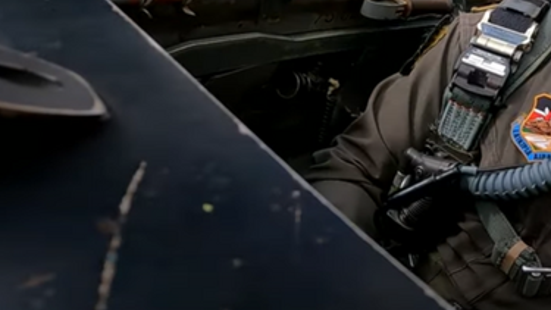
In this image, the depth of the olive flight suit sleeve located at (387, 130) is roughly 1140 millimetres.
The shoulder harness located at (488, 91) is at a depth of 1070 millimetres.
Seen from the camera, point (484, 106) lies at a depth of 1081 millimetres.
Depth comparison of point (394, 47) and point (260, 243): the farther is point (394, 47).
The photo places point (190, 99) at a depth of 575 millimetres.
As the crow flies, the olive flight suit sleeve located at (387, 130) to the shoulder harness located at (488, 91) is 138 millimetres.
A straight line from point (190, 99) to point (484, 106) would be 546 millimetres long.
